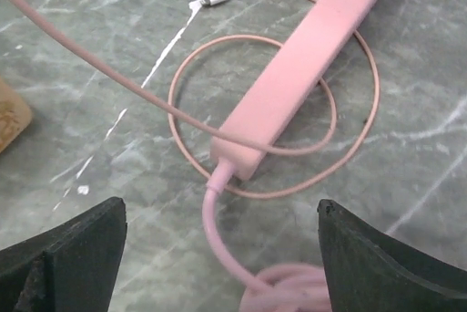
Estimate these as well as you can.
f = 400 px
With respect to the gripper tips, the lateral displacement of the pink socket block is 0.018 m to the right.
In the pointing direction, the distance still to close between the jaws and the pink socket block is 0.073 m.
